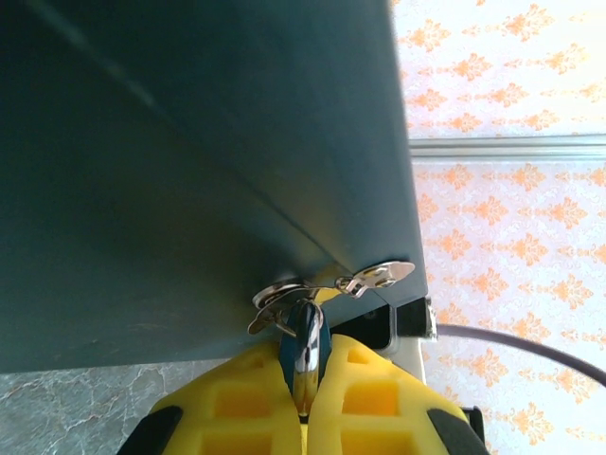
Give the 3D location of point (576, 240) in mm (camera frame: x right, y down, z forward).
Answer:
(485, 21, 644)

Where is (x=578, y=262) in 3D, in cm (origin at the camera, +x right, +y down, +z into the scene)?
(48.0, 5.8, 63.3)

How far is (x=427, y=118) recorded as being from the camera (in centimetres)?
70.7

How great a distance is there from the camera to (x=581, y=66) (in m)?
0.53

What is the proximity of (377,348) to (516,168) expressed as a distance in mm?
666

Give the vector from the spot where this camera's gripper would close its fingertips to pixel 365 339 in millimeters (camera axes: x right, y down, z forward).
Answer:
(36, 27, 112)

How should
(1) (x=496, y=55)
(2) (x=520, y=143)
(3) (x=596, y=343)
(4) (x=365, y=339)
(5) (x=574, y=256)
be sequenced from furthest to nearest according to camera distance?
(2) (x=520, y=143)
(5) (x=574, y=256)
(3) (x=596, y=343)
(1) (x=496, y=55)
(4) (x=365, y=339)

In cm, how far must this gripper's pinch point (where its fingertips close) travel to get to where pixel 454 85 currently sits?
64.0

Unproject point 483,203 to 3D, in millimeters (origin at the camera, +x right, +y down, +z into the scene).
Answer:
(358, -48, 716)

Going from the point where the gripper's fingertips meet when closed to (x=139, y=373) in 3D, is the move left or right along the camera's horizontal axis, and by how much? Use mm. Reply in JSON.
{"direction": "left", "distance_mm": 77}

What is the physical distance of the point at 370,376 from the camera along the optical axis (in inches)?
2.91

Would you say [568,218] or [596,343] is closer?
[596,343]

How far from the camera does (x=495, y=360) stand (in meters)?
0.62

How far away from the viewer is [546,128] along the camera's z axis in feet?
2.20

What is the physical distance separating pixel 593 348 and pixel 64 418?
2.377ft

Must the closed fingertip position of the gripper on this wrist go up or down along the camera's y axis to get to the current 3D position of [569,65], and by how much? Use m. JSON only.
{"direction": "up", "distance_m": 0.271}

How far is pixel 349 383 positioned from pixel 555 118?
752mm

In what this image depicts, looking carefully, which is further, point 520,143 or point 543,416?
point 520,143

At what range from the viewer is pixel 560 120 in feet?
2.12

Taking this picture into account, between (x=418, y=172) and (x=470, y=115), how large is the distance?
0.15m

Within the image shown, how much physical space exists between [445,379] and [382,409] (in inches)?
25.68

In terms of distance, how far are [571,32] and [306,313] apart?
60.9 centimetres

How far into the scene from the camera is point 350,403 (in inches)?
2.77

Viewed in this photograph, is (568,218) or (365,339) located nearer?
(365,339)

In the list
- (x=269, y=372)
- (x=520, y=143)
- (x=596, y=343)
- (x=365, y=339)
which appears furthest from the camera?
(x=520, y=143)

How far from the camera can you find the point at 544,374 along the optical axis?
23.46 inches

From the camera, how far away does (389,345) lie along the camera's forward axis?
0.20 metres
